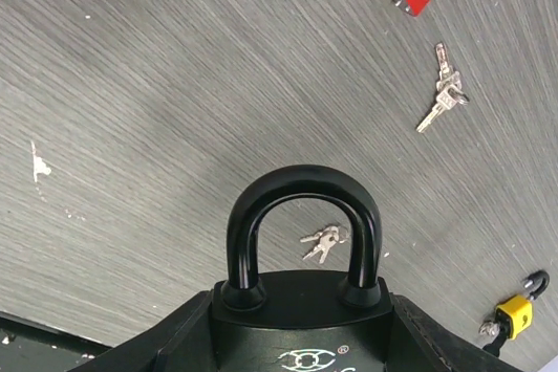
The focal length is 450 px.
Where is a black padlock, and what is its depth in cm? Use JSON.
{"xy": [299, 320], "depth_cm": 12.3}
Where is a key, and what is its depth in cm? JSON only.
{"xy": [450, 97], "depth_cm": 33.0}
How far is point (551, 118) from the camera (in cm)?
39.6
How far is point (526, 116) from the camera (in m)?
0.381
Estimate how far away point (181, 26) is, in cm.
23.3
